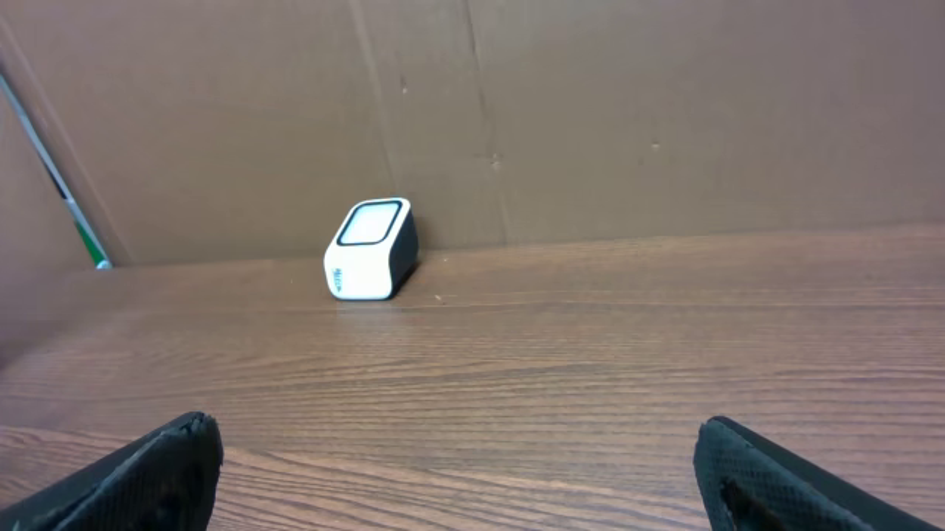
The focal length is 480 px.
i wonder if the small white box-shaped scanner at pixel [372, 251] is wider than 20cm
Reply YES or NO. NO
